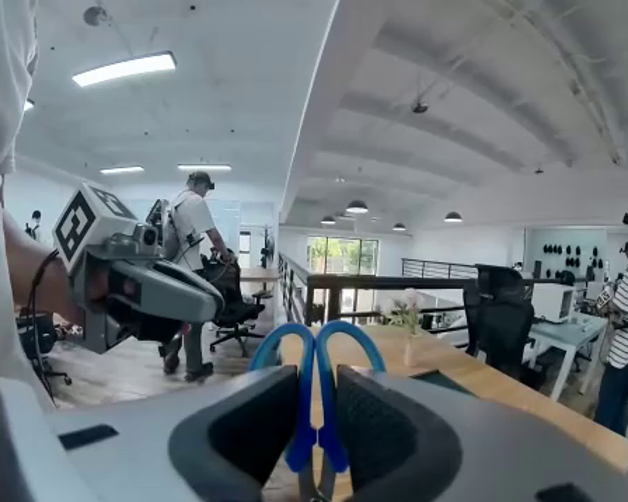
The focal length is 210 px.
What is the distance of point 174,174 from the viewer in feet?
16.503

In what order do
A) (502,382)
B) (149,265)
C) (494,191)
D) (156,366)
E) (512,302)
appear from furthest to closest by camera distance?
(494,191) → (156,366) → (512,302) → (502,382) → (149,265)

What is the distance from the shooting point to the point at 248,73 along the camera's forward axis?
2559 millimetres

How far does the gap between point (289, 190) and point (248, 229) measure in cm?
241.9

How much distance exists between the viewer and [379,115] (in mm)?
3334

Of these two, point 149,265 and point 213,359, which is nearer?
point 149,265

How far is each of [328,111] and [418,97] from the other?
1524 millimetres

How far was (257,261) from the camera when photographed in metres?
5.544

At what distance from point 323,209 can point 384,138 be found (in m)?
2.762

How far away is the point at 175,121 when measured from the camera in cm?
357.7

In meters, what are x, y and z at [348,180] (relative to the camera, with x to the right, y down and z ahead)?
(0.953, -1.989, 5.754)

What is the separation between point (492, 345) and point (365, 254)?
549.4 centimetres

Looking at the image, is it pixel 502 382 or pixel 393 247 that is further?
pixel 393 247

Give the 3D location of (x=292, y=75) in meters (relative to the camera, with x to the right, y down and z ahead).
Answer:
(-0.324, -2.574, 2.613)

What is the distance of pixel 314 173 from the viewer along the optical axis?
569.0cm

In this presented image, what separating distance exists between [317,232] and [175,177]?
4.293m

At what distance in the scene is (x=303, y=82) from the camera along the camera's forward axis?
108.51 inches

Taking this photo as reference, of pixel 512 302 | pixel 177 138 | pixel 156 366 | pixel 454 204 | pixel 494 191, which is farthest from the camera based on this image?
pixel 454 204

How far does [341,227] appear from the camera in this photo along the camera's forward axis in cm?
636.7

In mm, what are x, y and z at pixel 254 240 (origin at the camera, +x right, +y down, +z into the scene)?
(-1583, -287, 5522)

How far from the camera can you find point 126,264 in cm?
16.1

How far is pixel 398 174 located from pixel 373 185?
807mm

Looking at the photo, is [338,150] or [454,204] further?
[454,204]
